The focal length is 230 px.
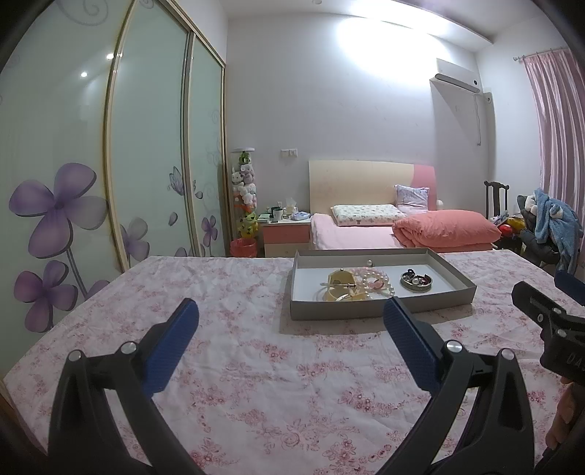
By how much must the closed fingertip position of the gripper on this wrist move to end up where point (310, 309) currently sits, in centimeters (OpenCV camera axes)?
(2.6, 6.5, 17.4)

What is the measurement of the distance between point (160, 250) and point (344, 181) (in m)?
1.795

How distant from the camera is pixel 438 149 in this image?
2.098 metres

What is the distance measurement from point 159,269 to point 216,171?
1753mm

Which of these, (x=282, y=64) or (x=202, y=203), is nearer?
(x=202, y=203)

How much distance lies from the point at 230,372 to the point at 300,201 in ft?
7.196

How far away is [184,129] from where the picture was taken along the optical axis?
1335 millimetres

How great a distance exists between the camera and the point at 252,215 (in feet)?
7.206

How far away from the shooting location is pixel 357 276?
0.434 meters

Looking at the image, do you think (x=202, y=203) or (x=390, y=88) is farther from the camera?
(x=390, y=88)

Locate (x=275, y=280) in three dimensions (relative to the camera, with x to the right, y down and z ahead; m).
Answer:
(-0.032, 0.082, 0.440)

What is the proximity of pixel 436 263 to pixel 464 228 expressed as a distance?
1009 mm

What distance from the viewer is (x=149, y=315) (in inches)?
12.12

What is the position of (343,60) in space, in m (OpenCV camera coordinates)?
(0.572, -1.978, 1.874)

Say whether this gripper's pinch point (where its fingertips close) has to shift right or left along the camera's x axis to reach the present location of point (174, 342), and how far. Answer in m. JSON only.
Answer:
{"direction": "left", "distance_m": 0.046}

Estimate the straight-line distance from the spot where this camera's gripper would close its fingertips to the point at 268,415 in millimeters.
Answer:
139

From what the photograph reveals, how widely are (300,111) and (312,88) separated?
318 mm

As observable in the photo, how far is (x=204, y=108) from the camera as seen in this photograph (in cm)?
161.2

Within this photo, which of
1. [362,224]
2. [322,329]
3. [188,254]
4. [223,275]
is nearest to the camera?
[322,329]

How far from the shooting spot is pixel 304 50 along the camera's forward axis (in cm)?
185.4

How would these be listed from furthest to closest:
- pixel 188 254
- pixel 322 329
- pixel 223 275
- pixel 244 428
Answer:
pixel 188 254 > pixel 223 275 > pixel 322 329 > pixel 244 428

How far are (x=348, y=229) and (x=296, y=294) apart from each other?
4.871 feet

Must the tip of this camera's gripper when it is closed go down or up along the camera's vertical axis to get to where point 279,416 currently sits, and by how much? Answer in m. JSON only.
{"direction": "down", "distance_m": 0.134}

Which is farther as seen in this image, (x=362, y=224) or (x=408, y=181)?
(x=408, y=181)

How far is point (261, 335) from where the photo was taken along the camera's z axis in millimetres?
282

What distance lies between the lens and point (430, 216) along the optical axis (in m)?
1.270

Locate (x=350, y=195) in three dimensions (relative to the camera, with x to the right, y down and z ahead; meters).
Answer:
(0.594, -0.443, 2.226)
